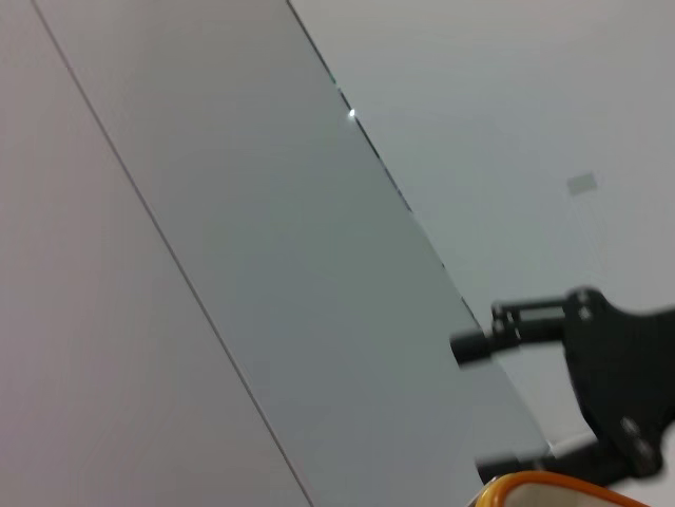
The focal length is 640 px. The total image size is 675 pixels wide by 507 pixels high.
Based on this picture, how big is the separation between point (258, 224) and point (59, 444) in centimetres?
27.3

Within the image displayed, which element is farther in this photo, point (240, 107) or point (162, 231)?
point (240, 107)

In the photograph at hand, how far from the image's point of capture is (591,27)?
0.73m

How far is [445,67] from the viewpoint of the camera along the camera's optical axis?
0.80 metres

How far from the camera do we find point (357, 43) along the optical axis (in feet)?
2.71

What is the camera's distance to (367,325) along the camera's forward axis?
0.66 metres

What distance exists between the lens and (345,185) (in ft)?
2.43

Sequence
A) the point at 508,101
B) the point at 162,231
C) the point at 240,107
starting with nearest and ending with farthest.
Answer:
the point at 162,231
the point at 240,107
the point at 508,101

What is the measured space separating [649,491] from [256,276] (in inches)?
16.31

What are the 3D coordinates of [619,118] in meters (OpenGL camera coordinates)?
(0.330, 0.157, -0.741)

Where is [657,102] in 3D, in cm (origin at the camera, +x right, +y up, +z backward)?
(36.3, 17.0, -72.1)

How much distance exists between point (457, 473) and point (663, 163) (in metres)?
0.41

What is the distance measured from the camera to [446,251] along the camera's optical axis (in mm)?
847

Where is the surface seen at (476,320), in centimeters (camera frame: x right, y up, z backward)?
(19.0, -8.4, -84.1)

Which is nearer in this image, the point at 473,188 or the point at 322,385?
the point at 322,385

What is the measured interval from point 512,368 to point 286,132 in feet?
1.41

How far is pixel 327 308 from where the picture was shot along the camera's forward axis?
0.62m

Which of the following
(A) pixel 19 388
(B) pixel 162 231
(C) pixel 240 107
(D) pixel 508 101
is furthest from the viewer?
(D) pixel 508 101

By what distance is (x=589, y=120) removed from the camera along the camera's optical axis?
754mm

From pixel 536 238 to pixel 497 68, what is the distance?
0.21 meters

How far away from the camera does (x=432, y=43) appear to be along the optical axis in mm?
797

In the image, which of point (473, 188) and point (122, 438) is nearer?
point (122, 438)

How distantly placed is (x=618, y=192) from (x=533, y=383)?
0.27 m
